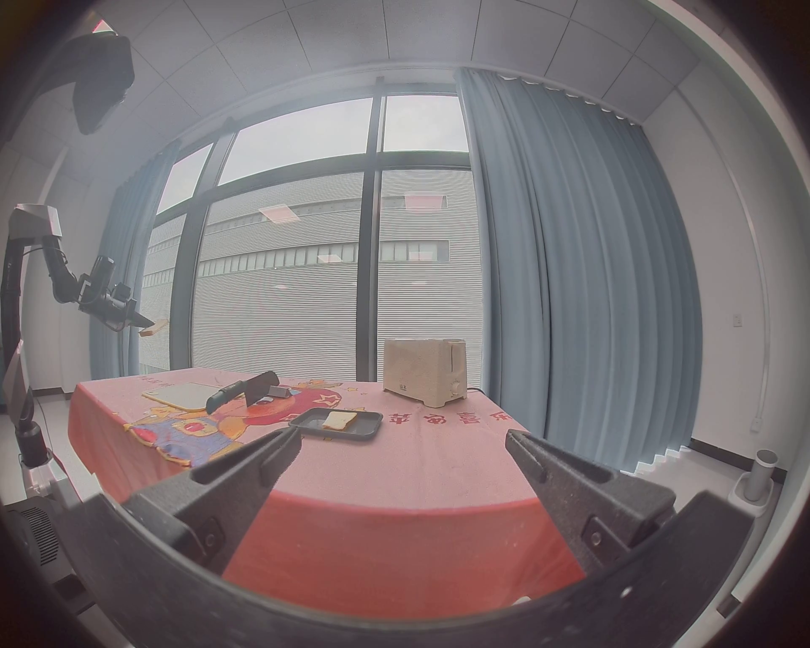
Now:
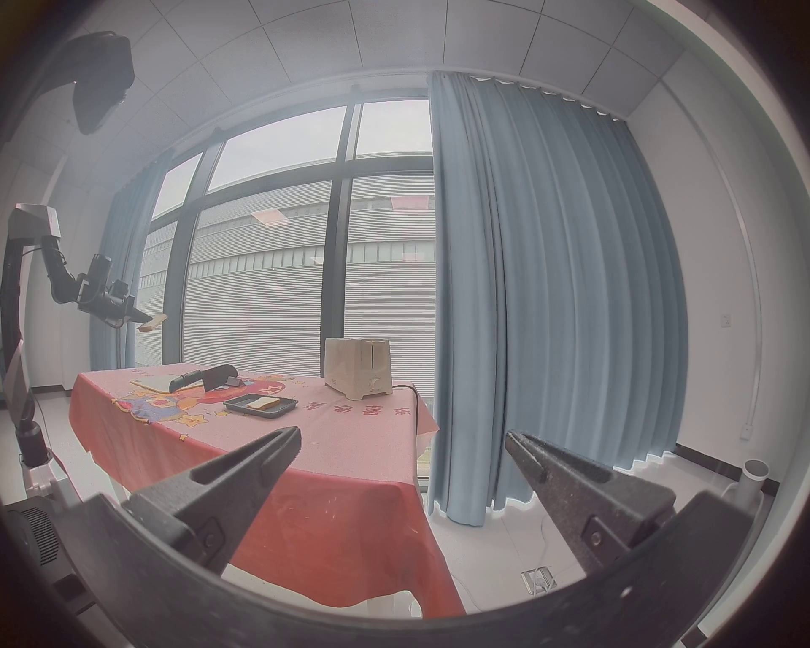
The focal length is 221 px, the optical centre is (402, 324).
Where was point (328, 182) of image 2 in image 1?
[355, 176]
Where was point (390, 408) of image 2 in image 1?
[485, 414]
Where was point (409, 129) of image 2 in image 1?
[438, 126]
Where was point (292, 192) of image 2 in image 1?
[316, 185]
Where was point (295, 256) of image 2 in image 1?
[321, 252]
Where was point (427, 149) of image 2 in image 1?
[458, 145]
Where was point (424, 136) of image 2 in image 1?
[453, 132]
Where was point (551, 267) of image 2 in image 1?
[586, 267]
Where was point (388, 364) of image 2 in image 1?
[464, 367]
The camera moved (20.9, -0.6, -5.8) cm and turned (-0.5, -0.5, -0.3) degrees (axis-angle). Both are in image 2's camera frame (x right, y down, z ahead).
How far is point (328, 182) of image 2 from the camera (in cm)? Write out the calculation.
Same point in image 1: (355, 176)
Lens distortion: too large to triangulate
Depth ~ 124.4 cm
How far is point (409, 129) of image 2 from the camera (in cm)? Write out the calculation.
Same point in image 1: (438, 126)
Lens distortion: too large to triangulate
Depth ~ 121.2 cm
